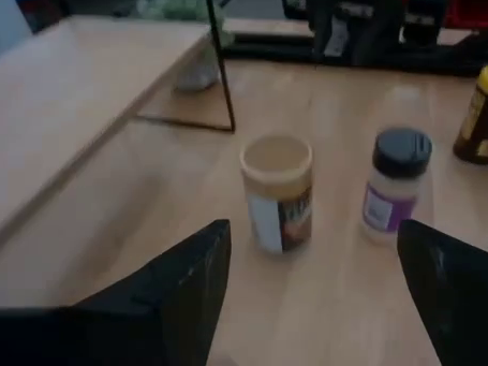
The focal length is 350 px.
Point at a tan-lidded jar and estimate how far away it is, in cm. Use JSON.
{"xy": [276, 158], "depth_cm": 27.1}
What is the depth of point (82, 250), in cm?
34.9
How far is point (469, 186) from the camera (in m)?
0.386
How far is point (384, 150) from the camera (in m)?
0.269
